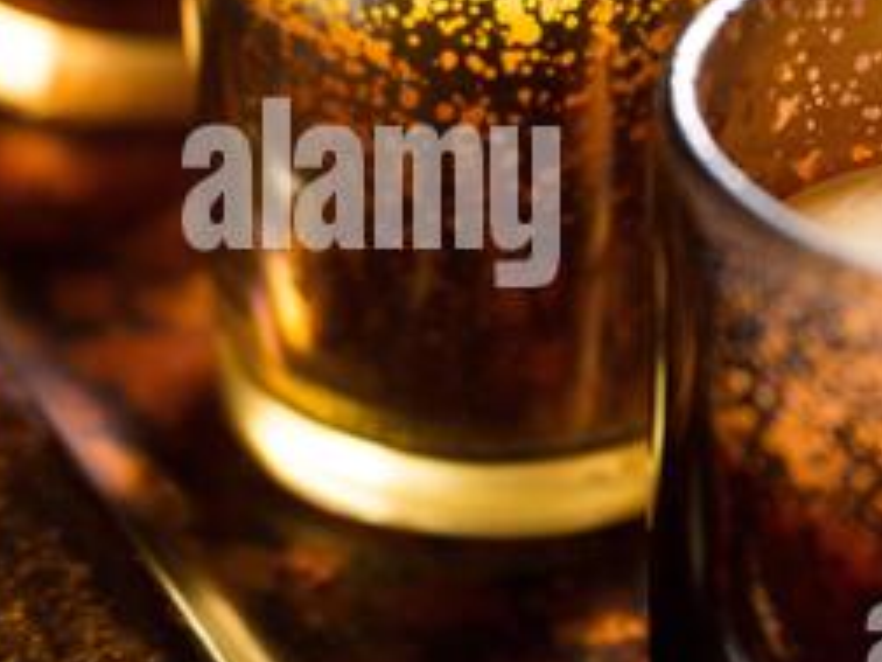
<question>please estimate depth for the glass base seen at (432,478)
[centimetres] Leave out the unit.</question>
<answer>35.7</answer>
